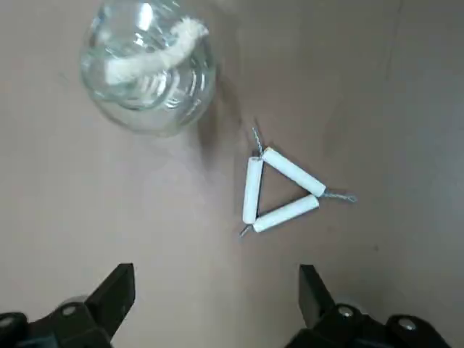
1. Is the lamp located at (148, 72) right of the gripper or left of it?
Left
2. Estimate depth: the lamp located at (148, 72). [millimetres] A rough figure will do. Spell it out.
One hundred twenty-two millimetres
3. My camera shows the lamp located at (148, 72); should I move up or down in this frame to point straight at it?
Up
